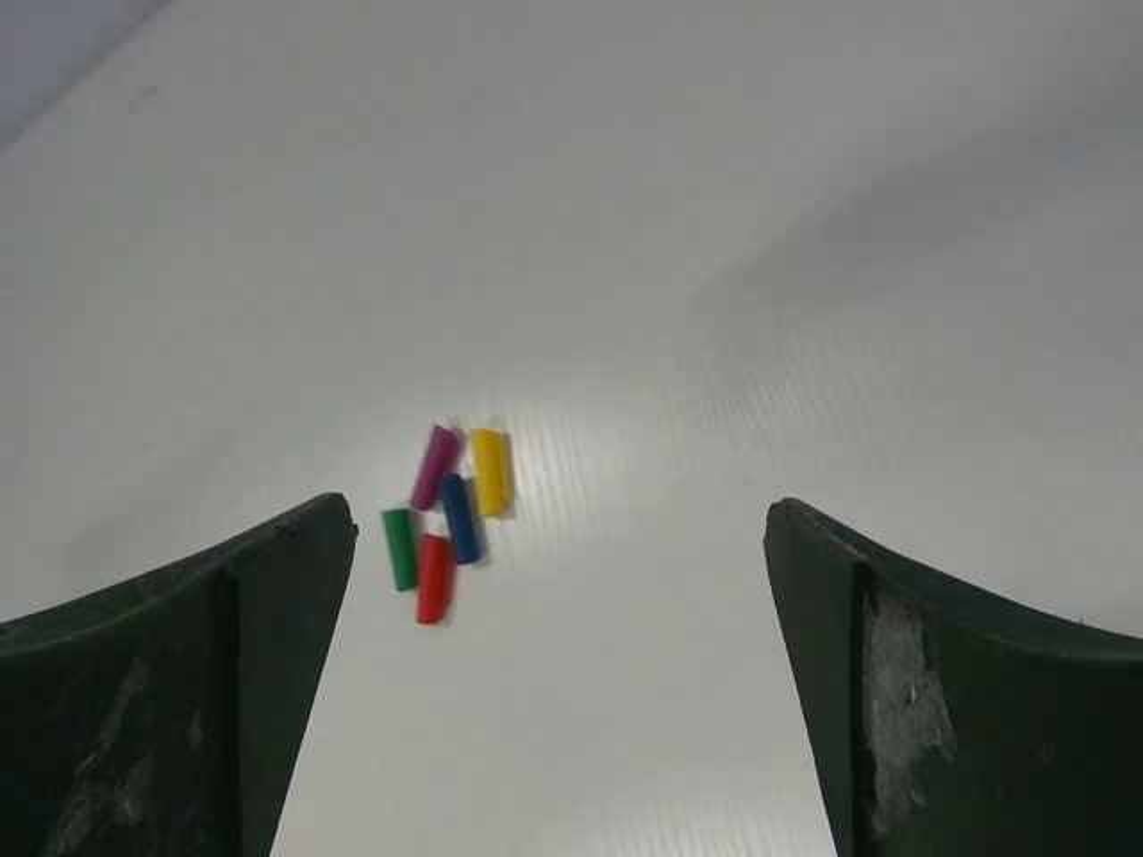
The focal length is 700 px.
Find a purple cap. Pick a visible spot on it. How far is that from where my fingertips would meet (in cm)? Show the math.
Where the fingertips would meet: pixel (570, 503), depth ≈ 14.9 cm
Purple cap: pixel (442, 447), depth ≈ 33.9 cm
Forward = object depth - fingertip depth = 33.9 - 14.9 = 19.0 cm
Right of the fingertips ≈ -6.6 cm
Down from the fingertips ≈ -0.5 cm
Straight-line distance = √(forward² + right² + down²) = √(19.0² + (-6.6)² + (-0.5)²) = 20.1 cm
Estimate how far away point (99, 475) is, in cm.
47.6
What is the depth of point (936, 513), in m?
0.246
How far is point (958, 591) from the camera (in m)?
0.090
